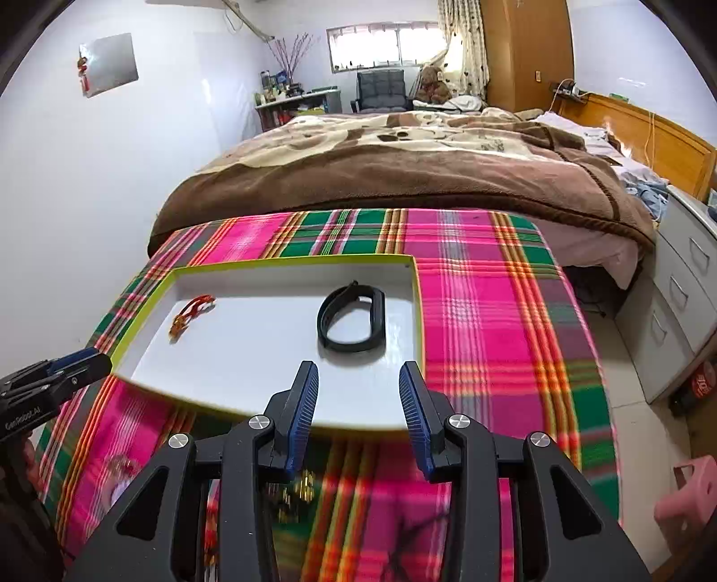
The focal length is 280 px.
Is the camera more than 10 cm away from the white tray at x=287, y=268? True or false? -> true
depth of point x=498, y=357
In centimetres, please. -> roughly 18.8 cm
Compare point x=291, y=410 with point x=563, y=154: which one is closer to the camera? -> point x=291, y=410
In this image, is point x=271, y=280 over 10 cm away from the camera? True or false? -> true
Does point x=389, y=331 or point x=405, y=74 sit farther from the camera? -> point x=405, y=74
Judging from the image, how far is point x=405, y=74 from the white tray at x=287, y=268? In centimetres, please. -> roughly 278.5 cm
How far does point x=287, y=493 sit from point x=291, y=410? In centimetres, please. -> roughly 9.1 cm
Depth reading at point x=287, y=493? In centimetres, please. -> roughly 12.9 cm
